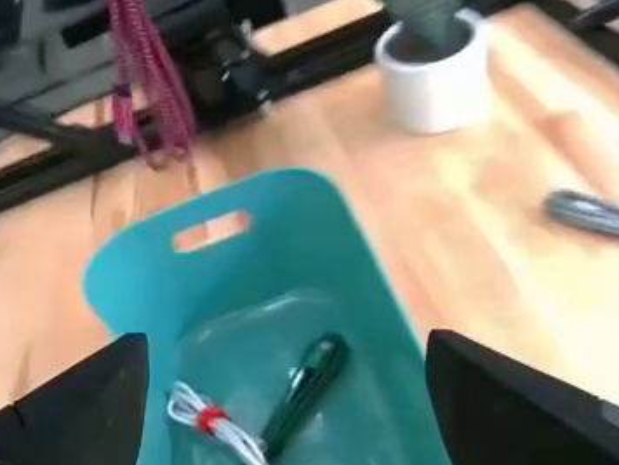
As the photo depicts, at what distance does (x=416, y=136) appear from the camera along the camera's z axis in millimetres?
568

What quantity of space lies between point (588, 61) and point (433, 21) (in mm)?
178

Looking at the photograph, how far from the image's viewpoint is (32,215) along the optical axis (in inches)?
25.27

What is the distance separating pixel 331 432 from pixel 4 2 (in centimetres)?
356.0

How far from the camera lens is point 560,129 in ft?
1.725

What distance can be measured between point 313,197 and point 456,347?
0.296 metres

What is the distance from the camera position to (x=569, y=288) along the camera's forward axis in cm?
41.9

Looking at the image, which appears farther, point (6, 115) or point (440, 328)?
point (6, 115)

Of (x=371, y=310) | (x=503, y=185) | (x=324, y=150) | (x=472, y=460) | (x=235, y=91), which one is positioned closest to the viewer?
(x=472, y=460)

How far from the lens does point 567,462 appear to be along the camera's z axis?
0.229 feet

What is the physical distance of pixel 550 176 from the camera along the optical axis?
49.3 cm

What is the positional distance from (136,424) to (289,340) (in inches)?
13.77

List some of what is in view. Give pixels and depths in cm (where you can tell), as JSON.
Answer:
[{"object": "red band", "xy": [211, 420]}, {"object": "green plant", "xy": [435, 72], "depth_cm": 51.6}, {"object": "dark green cable", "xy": [272, 431]}]

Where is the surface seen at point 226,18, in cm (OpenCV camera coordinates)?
(-8.9, -22.8, 60.3)

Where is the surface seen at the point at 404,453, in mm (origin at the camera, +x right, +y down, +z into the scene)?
(60, 141, 362)

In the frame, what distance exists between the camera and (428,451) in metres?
0.359

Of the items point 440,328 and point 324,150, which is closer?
point 440,328

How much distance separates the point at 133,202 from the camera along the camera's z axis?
608 millimetres
